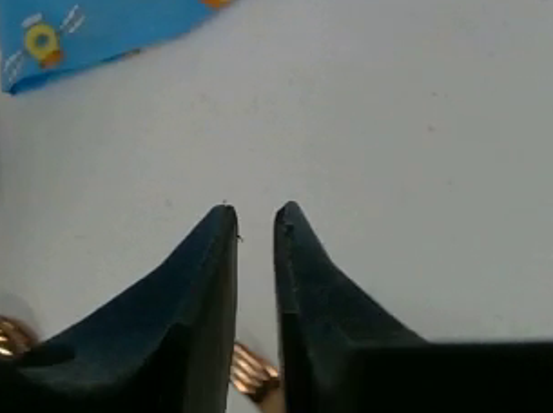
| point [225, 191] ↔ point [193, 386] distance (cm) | 32.2 |
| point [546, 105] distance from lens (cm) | 32.5 |
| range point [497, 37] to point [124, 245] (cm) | 25.0 |
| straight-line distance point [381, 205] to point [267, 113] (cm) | 8.3 |
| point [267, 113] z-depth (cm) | 39.5 |
